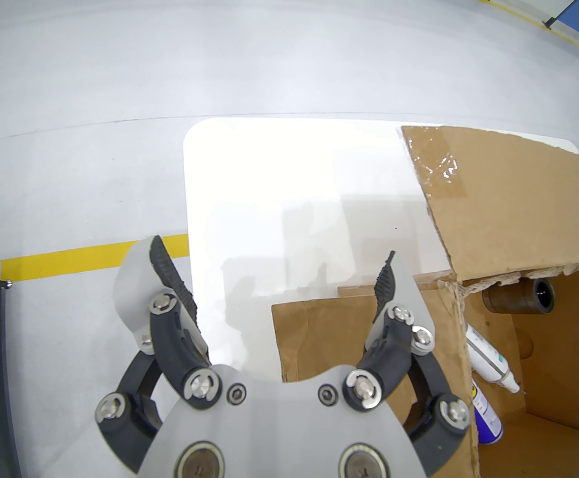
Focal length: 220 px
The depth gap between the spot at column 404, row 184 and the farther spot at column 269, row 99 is 766mm.
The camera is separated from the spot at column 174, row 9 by 1176mm.
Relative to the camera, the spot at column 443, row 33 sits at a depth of 1583mm.
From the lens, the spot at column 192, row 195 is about 269mm away.
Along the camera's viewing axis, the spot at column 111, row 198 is 871mm out.
